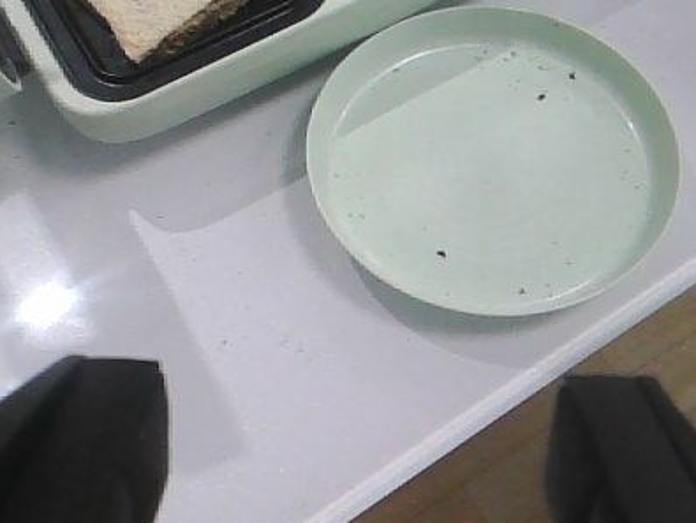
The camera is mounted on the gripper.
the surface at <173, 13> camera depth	0.398 meters
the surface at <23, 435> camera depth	0.094 meters
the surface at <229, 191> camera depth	0.450 meters
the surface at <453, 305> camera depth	0.399 meters
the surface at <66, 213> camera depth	0.447 meters
